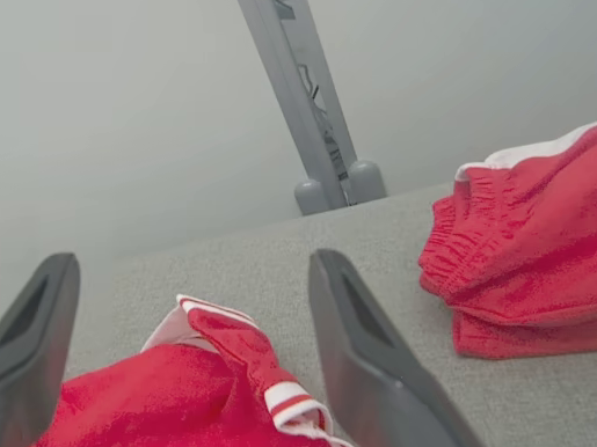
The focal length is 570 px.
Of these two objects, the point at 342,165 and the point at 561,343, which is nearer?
the point at 561,343

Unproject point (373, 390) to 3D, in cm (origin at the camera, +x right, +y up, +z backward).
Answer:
(0.9, -2.2, -8.1)

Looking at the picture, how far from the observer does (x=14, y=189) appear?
77.2 cm

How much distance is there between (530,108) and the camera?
0.689 meters

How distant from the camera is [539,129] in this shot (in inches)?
27.76

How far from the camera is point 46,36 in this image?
2.067 feet

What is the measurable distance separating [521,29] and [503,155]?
1.138 ft

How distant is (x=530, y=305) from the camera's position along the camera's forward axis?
11.23 inches

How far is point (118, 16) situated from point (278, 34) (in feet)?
0.606

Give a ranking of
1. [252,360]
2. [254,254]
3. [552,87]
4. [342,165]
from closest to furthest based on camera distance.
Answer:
[252,360], [254,254], [552,87], [342,165]

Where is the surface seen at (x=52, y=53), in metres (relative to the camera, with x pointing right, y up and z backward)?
(-0.296, 0.206, -0.644)

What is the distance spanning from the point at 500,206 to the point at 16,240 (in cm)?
74.2

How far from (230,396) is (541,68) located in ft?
1.753

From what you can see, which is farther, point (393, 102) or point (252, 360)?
point (393, 102)

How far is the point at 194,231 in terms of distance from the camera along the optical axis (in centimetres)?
80.4

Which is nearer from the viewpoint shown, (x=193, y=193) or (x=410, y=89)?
(x=410, y=89)

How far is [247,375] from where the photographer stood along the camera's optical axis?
25.6 centimetres

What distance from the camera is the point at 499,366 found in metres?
0.297

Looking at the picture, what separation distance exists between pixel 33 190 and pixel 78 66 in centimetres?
21.8

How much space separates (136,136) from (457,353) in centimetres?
52.4

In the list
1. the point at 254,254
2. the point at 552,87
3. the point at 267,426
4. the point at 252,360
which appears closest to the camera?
the point at 252,360

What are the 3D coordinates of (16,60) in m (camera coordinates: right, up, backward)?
(-0.346, 0.201, -0.649)

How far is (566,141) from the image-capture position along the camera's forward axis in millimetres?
344
